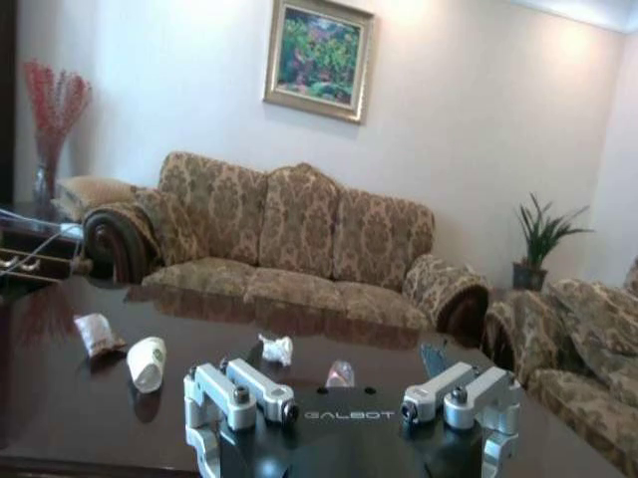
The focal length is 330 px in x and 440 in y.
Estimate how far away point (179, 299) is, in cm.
130.2
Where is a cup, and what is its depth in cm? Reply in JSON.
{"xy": [148, 361], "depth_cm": 72.6}
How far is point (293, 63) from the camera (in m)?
2.606
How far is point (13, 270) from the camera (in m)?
1.741
